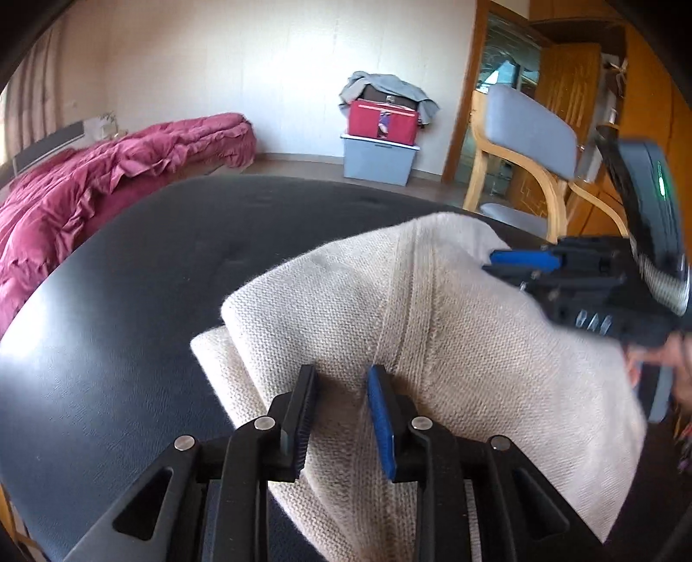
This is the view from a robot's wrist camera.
* **pixel (461, 110) z-depth:** 1.7 metres
* **dist pixel (408, 138) to pixel (461, 110):** 0.8 metres
* **camera range to pixel (408, 138):** 1.6 metres
* **pixel (226, 115) observed depth:** 1.3 metres
* **pixel (288, 148) distance from pixel (443, 146):** 1.4 metres
* **range offset pixel (443, 146) behind pixel (461, 226):** 1.8 metres
